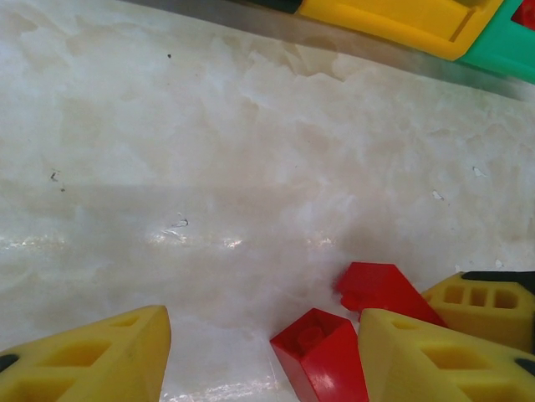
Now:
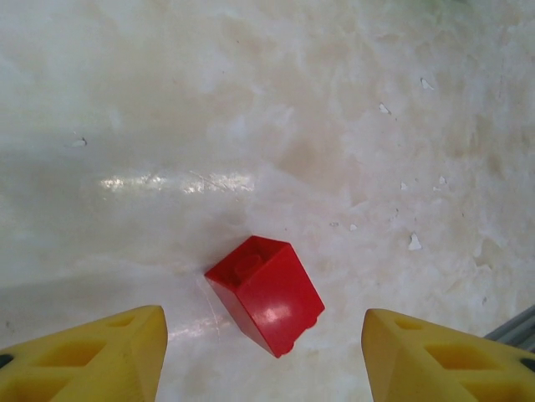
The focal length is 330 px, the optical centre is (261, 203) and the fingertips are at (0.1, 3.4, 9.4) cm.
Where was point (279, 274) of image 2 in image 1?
[339, 349]
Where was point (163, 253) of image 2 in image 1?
[237, 318]
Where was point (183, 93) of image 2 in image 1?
[264, 183]
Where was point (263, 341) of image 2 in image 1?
out of view
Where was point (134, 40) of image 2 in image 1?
[230, 143]
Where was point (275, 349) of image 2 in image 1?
out of view
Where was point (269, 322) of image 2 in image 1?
[328, 394]
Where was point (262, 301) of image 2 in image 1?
[323, 372]
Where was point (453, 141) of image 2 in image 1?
[509, 226]
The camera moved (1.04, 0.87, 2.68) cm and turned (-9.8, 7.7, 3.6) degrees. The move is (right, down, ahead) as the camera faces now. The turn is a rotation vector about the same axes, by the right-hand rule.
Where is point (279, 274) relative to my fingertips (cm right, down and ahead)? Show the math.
In image 1: (339, 349)
Lens distortion: small
With the camera's turn undone = (339, 349) rotated by (9.8, -7.7, -3.6) degrees = (297, 280)
Shift in x = 297 - 279 = 18 px
Pixels from centre = 297 - 261 = 36 px
Depth = (focal length * move right - pixels from centre * move ahead) / shift = (330 * 1.04 - 36 * 2.68) / 18 = (343.2 - 96.48) / 18 = 246.72 / 18 = 13.7 cm
Right of the camera = (x - centre x) * depth / focal length = (279 - 261) * 13.7 / 330 = 0.7 cm
Down from the camera = (y - centre y) * depth / focal length = (274 - 203) * 13.7 / 330 = 2.9 cm
From the fingertips = (right, down, depth) - fingertips = (0.7, 2.9, 13.7) - (0.1, 3.4, 9.4) = (0.6, -0.5, 4.3) cm
Between the fingers? no
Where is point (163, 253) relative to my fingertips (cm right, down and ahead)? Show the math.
In image 1: (237, 318)
Lens distortion: small
With the camera's turn undone = (237, 318) rotated by (9.8, -7.7, -3.6) degrees = (199, 262)
Shift in x = 199 - 163 = 36 px
Pixels from centre = 199 - 261 = -62 px
Depth = (focal length * move right - pixels from centre * move ahead) / shift = (330 * 1.04 - (-62) * 2.68) / 36 = (343.2 - (-166.16)) / 36 = 509.36 / 36 = 14.1 cm
Right of the camera = (x - centre x) * depth / focal length = (163 - 261) * 14.1 / 330 = -4.2 cm
Down from the camera = (y - centre y) * depth / focal length = (253 - 203) * 14.1 / 330 = 2.1 cm
From the fingertips = (right, down, depth) - fingertips = (-4.2, 2.1, 14.1) - (0.1, 3.4, 9.4) = (-4.3, -1.3, 4.7) cm
Between the fingers? no
